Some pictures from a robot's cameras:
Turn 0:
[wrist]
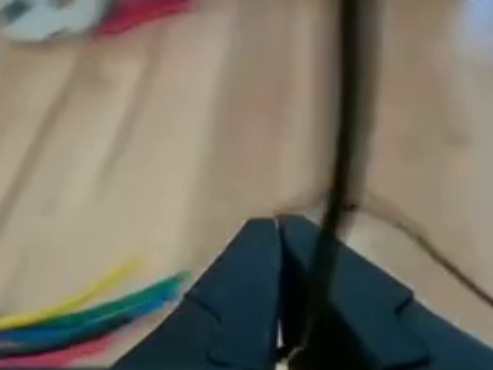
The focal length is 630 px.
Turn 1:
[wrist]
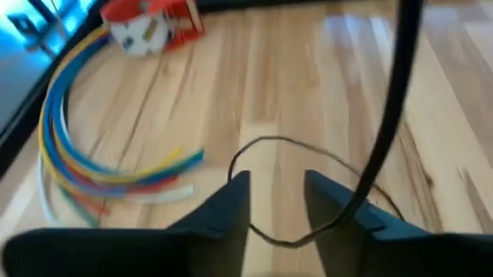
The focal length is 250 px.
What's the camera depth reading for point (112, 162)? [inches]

It's about 10.6 inches away.

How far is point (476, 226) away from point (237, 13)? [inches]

That's roughly 15.3 inches.

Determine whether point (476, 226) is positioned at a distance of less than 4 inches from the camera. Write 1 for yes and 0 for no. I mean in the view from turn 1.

0

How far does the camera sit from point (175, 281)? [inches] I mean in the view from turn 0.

Looks like 9.8 inches.

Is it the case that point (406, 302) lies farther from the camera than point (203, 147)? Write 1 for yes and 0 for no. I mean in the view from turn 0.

0

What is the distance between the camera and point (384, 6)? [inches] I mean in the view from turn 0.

Approximately 15.0 inches.

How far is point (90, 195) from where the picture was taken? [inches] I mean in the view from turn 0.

Point (90, 195) sits about 11.7 inches away.

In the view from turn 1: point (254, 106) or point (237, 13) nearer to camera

Looks like point (254, 106).

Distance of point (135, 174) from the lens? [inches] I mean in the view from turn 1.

9.8 inches, roughly.

